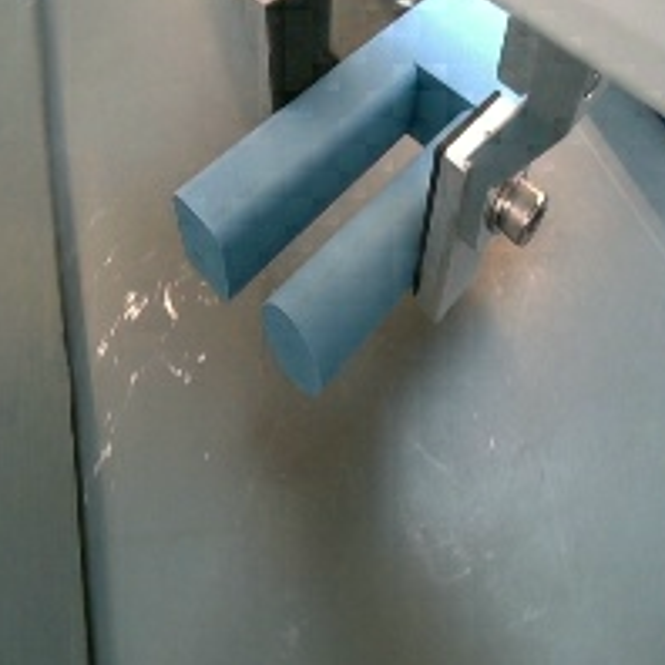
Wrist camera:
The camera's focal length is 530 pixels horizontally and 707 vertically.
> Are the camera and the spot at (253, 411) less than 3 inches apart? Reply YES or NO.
NO.
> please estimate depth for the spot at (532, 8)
2.6 inches.
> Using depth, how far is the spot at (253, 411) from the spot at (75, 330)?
3.1 inches.
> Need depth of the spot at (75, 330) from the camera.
8.4 inches.
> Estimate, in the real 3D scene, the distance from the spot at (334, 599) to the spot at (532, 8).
5.8 inches.
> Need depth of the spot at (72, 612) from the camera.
6.3 inches.
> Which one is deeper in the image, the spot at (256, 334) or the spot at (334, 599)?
The spot at (256, 334).
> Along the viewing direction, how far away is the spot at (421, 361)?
8.2 inches.
